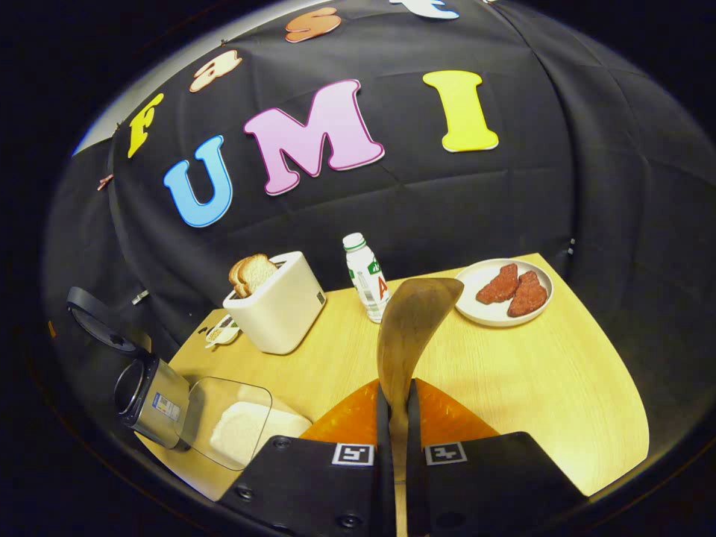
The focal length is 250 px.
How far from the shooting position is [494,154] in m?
0.502

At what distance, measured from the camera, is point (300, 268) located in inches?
21.84

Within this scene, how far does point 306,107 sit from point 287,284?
21.39 inches

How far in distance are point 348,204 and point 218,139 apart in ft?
1.735

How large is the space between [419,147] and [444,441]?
0.653 m

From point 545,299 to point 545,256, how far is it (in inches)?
17.23

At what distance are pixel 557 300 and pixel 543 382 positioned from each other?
0.193 m

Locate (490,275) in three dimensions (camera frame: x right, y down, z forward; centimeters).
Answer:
(28.0, 1.6, 45.6)

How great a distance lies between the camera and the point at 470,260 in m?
0.670

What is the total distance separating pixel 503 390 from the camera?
0.764 ft

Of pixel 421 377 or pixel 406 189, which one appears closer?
pixel 421 377

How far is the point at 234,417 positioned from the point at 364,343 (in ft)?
1.003

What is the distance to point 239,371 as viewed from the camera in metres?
0.477

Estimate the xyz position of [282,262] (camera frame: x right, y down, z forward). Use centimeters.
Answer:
(-18.2, -1.7, 55.6)

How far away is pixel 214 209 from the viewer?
2.263 ft

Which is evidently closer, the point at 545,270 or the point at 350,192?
the point at 545,270

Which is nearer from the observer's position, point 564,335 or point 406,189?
point 564,335

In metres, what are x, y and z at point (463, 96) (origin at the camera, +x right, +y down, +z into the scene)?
(0.252, -0.530, 0.433)

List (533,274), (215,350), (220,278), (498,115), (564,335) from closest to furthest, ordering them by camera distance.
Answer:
(564,335) < (533,274) < (498,115) < (215,350) < (220,278)

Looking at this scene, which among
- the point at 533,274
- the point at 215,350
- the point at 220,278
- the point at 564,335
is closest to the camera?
the point at 564,335

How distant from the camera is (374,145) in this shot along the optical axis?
55.5 centimetres

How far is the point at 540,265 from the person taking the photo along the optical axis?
1.377 ft

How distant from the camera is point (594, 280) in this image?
1.618ft
